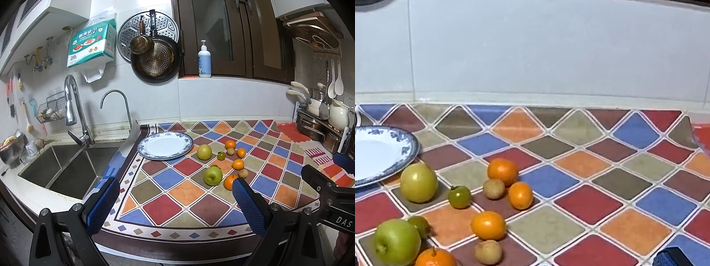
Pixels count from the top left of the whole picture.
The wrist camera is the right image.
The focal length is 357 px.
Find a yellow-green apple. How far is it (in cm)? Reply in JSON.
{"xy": [418, 182], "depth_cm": 43.1}
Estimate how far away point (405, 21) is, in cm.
61.2
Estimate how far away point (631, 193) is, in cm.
46.7
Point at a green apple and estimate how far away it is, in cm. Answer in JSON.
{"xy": [397, 243], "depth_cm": 32.5}
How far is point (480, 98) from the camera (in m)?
0.672
